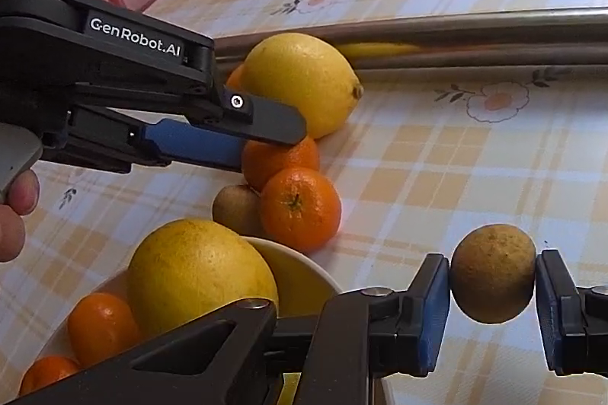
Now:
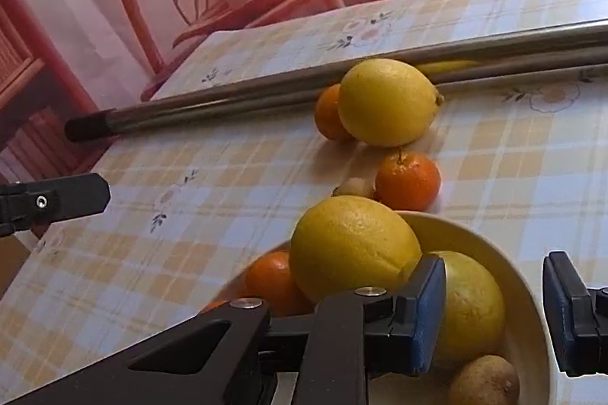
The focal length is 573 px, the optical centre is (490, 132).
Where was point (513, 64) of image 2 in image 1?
[454, 54]
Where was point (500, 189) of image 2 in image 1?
[405, 221]
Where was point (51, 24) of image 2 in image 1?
out of view
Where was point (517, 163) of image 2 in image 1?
[433, 187]
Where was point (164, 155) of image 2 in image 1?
hidden
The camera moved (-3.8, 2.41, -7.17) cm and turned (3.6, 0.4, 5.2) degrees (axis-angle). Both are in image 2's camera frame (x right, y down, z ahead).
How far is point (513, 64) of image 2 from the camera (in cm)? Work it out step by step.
In image 1: (454, 54)
Lens distortion: small
Corrected for the turn = (454, 54) rotated by (-3.6, -0.4, -5.2) degrees = (445, 94)
Shift in x = 445 - 513 = -68 px
Pixels from centre = 445 - 490 = -45 px
Depth = (focal length * move right - pixels from centre * move ahead) / shift = (573 * (-3.8) - (-45) * (-7.17)) / (-68) = (-2177.4 - 322.65) / (-68) = -2500.05 / (-68) = 36.8 cm
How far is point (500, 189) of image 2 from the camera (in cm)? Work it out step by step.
In image 1: (405, 221)
Lens distortion: small
Corrected for the turn = (405, 221) rotated by (-3.6, -0.4, -5.2) degrees = (410, 266)
Shift in x = 410 - 500 = -90 px
Pixels from centre = 410 - 490 = -80 px
Depth = (focal length * move right - pixels from centre * move ahead) / shift = (573 * (-3.8) - (-80) * (-7.17)) / (-90) = (-2177.4 - 573.6) / (-90) = -2751 / (-90) = 30.6 cm
